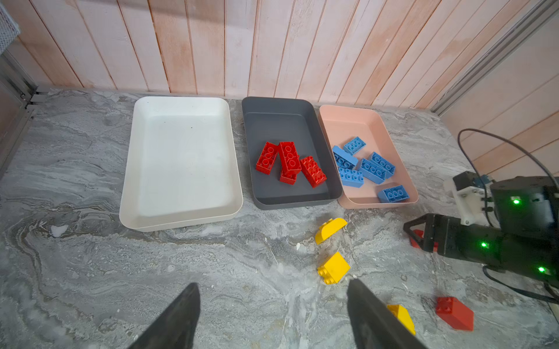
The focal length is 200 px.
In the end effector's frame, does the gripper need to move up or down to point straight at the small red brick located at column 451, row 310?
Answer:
Down
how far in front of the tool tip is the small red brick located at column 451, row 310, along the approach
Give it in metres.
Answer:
Roughly 0.143 m
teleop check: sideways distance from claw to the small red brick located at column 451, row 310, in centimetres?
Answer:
Right: 31.1 cm
